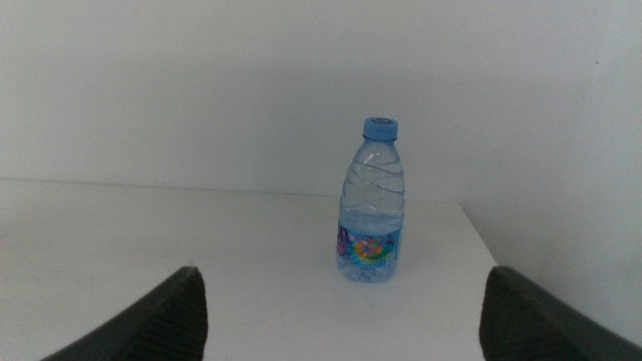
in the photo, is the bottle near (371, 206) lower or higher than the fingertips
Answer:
In the photo, the bottle near (371, 206) appears higher than the fingertips.
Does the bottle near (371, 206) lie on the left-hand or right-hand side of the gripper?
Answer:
That's right.
